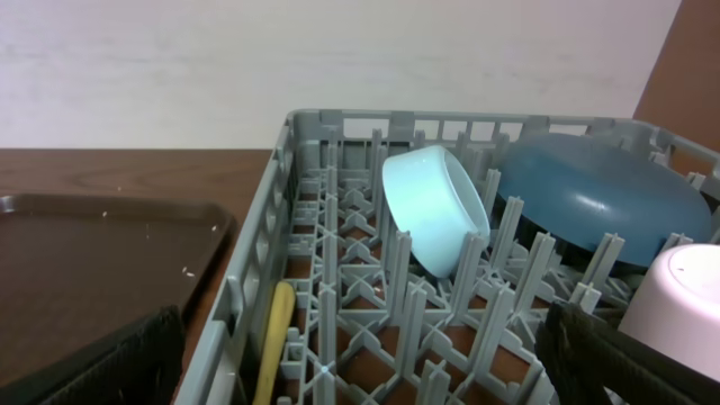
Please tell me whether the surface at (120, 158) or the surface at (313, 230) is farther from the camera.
The surface at (120, 158)
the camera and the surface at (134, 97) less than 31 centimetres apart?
Nope
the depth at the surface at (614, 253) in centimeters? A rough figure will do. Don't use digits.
Twenty-seven centimetres
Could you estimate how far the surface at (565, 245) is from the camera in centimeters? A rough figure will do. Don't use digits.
Thirty-four centimetres
